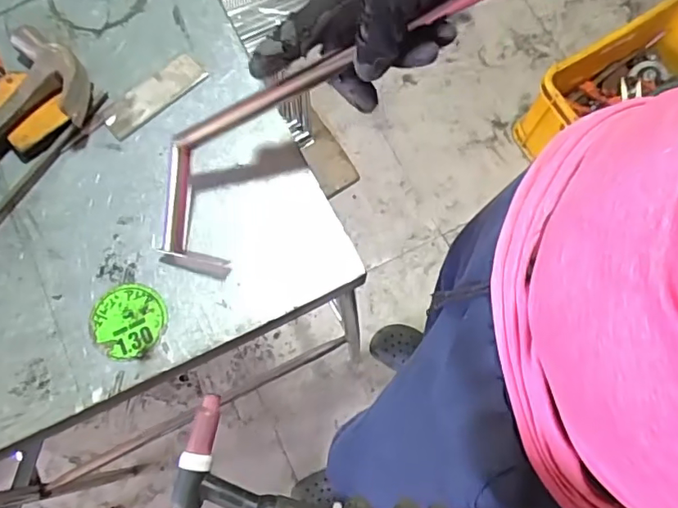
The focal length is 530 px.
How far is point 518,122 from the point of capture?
1.53m

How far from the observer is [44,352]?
467mm

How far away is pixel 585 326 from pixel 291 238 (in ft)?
0.91

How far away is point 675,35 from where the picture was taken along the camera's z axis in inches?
58.18

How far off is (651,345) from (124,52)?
535mm

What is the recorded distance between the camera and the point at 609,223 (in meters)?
0.30

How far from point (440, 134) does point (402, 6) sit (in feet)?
3.94

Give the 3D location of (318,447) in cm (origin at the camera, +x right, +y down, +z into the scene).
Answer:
(-4.8, 46.3, 126.7)

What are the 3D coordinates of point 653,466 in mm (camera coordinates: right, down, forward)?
(169, 115, 283)

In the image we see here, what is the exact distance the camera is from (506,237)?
42.6 centimetres

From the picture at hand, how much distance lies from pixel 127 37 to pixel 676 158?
0.51m

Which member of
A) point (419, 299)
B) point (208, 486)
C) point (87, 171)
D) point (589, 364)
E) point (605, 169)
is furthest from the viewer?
point (419, 299)

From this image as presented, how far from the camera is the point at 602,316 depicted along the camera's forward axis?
0.947 feet

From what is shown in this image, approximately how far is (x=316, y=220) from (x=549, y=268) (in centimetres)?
22.9

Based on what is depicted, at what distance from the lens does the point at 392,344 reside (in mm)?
1295

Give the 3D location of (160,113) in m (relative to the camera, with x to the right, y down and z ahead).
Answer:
(-0.178, -0.140, 0.534)

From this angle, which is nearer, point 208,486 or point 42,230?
point 208,486

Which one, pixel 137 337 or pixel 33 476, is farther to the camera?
pixel 33 476

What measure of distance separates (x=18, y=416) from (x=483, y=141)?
135.3cm

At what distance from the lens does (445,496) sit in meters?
0.51

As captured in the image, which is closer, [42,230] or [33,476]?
[42,230]

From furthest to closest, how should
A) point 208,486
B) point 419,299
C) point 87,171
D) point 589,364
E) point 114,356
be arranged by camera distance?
point 419,299, point 87,171, point 114,356, point 208,486, point 589,364

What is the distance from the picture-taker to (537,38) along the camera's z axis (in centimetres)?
164.2
